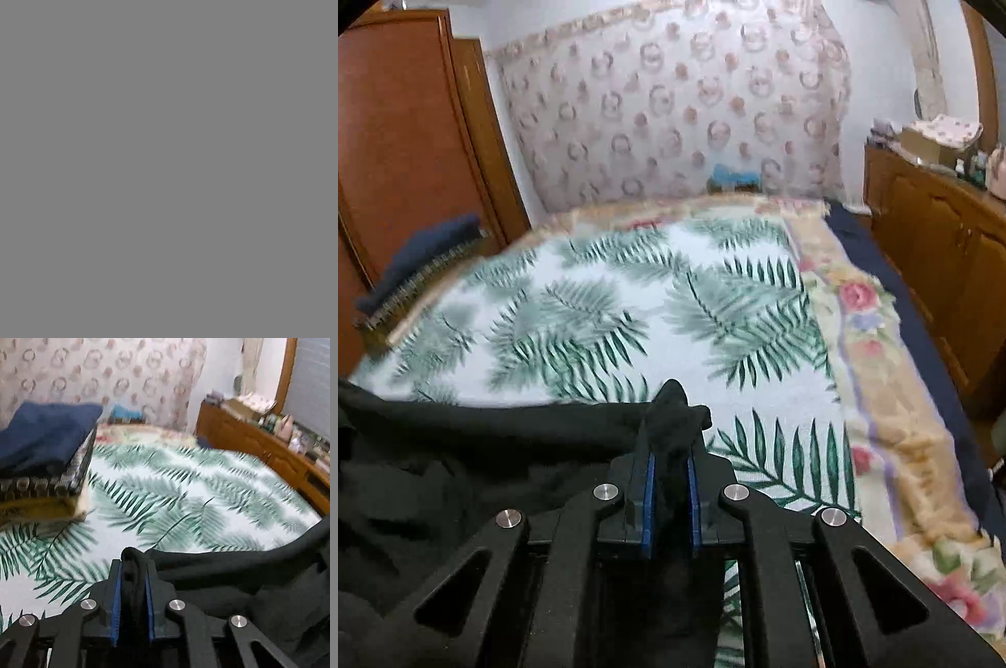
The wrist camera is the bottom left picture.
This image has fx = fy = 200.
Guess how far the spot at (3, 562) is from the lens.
Roughly 16.2 cm from the viewpoint.

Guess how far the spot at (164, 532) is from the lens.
Roughly 26.8 cm from the viewpoint.

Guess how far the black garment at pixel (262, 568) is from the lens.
Roughly 18.8 cm from the viewpoint.

